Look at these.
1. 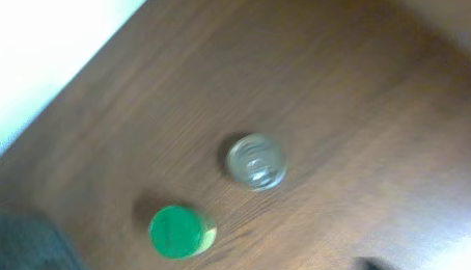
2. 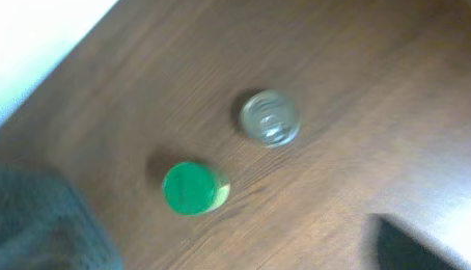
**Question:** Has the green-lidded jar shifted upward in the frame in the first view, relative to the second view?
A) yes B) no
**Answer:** B)

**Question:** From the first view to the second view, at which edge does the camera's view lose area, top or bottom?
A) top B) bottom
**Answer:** A)

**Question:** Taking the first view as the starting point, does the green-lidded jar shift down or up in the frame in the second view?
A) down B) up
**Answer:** B)

